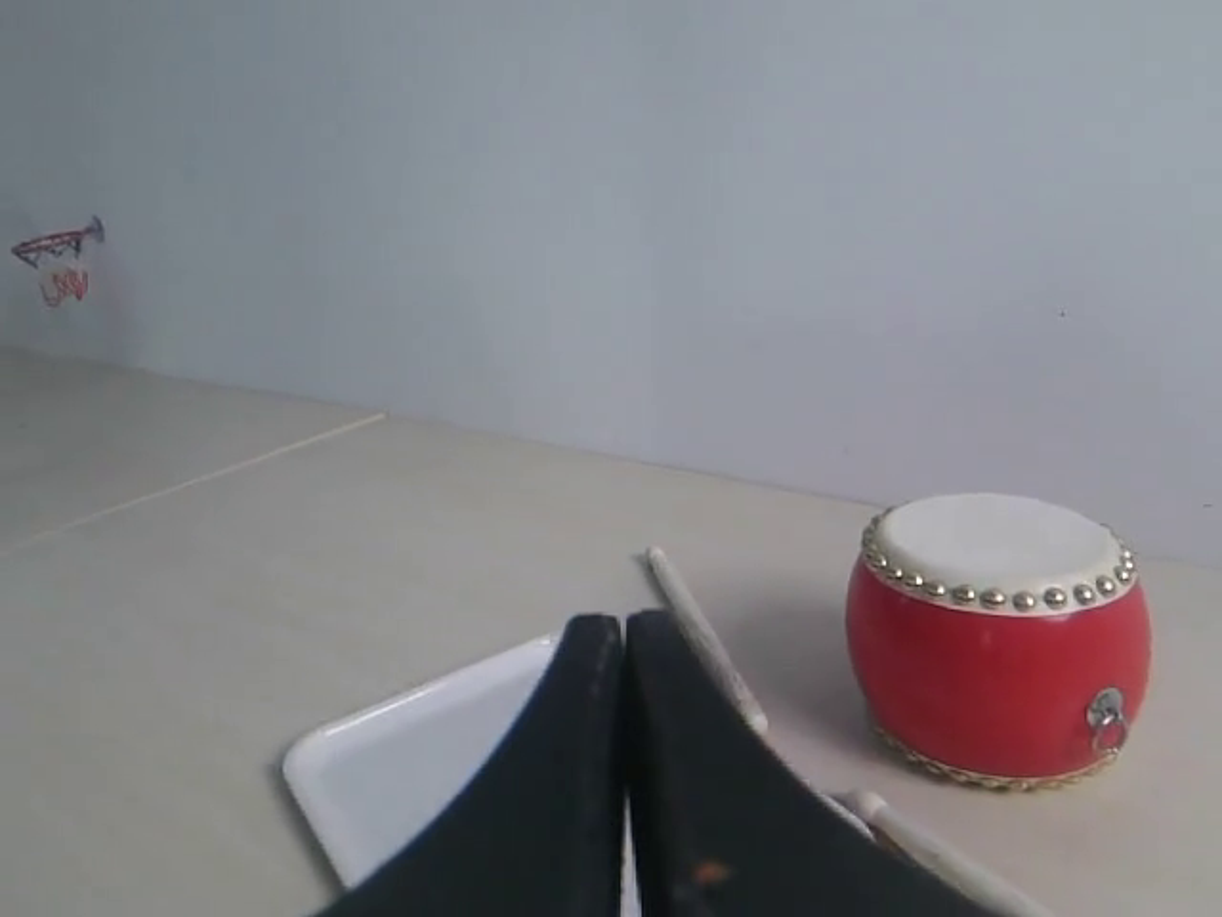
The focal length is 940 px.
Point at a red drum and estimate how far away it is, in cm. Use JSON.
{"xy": [999, 621], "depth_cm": 41.2}
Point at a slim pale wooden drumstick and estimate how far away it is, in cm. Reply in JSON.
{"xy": [680, 591], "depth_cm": 64.5}
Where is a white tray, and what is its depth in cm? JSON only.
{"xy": [379, 772], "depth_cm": 49.0}
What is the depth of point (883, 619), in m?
0.446
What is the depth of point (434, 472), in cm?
93.0
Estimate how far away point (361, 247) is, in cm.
107.2
